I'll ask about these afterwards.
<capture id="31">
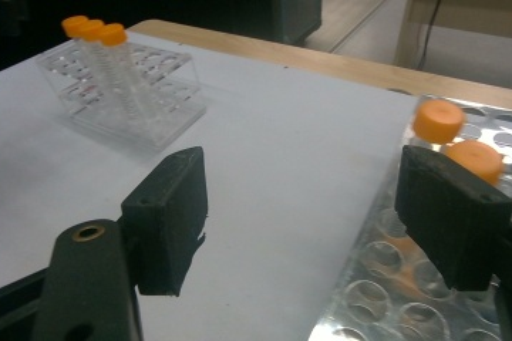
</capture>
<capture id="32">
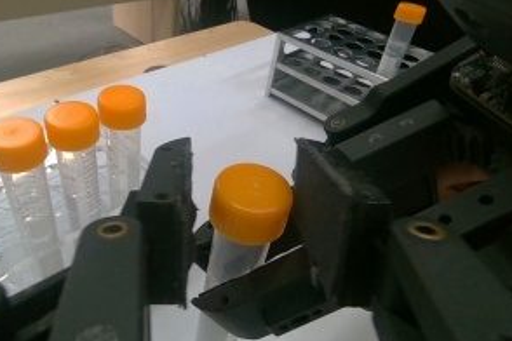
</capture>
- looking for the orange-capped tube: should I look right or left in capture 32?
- Left
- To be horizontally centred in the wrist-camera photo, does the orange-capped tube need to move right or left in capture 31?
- Right
